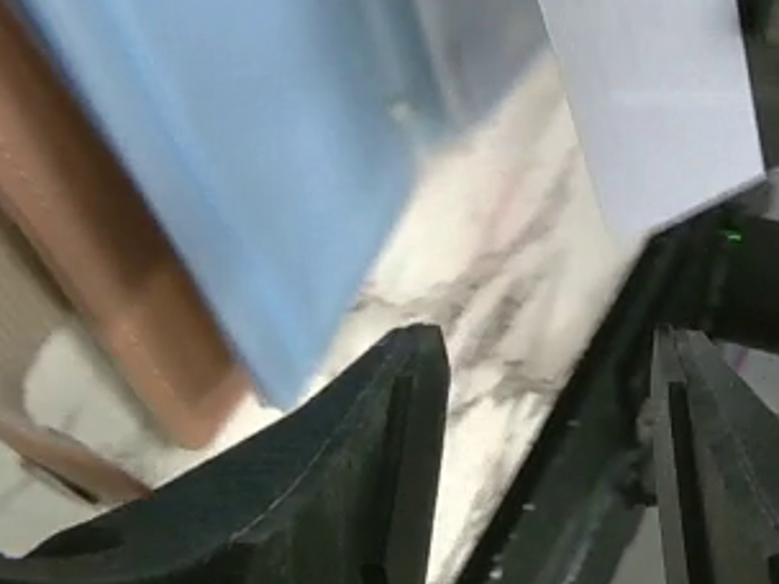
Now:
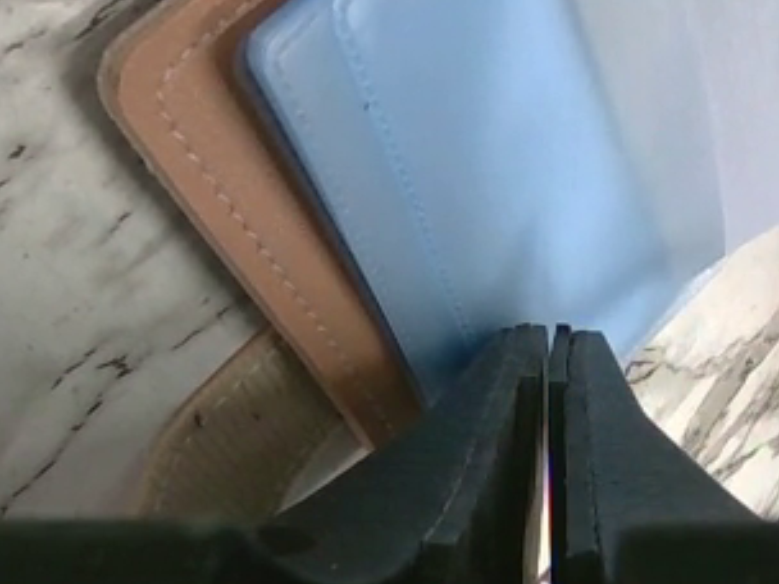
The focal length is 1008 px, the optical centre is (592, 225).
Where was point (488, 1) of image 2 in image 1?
out of view
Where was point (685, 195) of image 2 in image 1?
[366, 119]
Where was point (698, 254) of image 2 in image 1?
[386, 178]
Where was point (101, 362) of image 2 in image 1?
out of view
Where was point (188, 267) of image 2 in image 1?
out of view
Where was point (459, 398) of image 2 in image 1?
on the gripper
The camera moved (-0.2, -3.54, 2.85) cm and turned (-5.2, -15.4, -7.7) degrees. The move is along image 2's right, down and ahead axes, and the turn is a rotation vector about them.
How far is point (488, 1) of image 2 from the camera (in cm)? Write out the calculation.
In image 1: out of view, so can't triangulate
Estimated depth ≈ 11.5 cm
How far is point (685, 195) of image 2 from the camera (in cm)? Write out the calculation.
In image 1: (366, 119)
Lens distortion: small
With the camera's turn undone = (366, 119) rotated by (5.2, 15.4, 7.7) degrees = (661, 17)
Shift in y = 17 − 195 = -178 px
Pixels from centre = 17 − 225 = -208 px
Depth = (focal length × move down − pixels from centre × move ahead) / shift = (1008 × (-3.54) − (-208) × 2.85) / (-178) = (-3568.32 − (-592.8)) / (-178) = -2975.52 / (-178) = 16.7 cm
